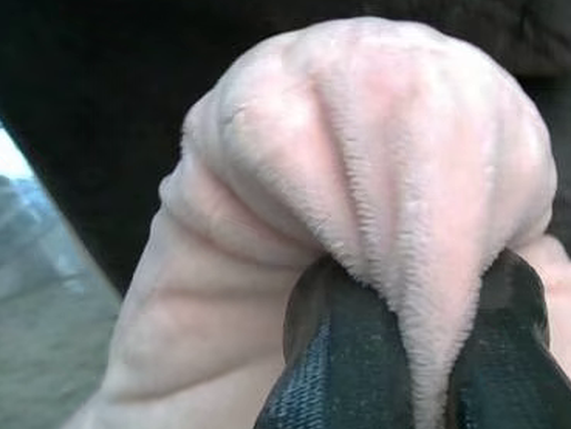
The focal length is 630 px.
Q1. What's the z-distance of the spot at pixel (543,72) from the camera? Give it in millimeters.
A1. Roughly 187 millimeters.

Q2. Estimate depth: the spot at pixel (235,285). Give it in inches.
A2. I'd say 4.4 inches.

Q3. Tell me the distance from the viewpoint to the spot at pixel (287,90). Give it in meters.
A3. It's about 0.087 meters away.

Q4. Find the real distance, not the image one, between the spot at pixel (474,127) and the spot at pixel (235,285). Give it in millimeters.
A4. Roughly 52 millimeters in a straight line.

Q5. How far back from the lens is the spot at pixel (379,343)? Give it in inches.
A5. It's roughly 2.5 inches from the lens.

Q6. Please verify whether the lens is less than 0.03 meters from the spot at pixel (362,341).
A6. No

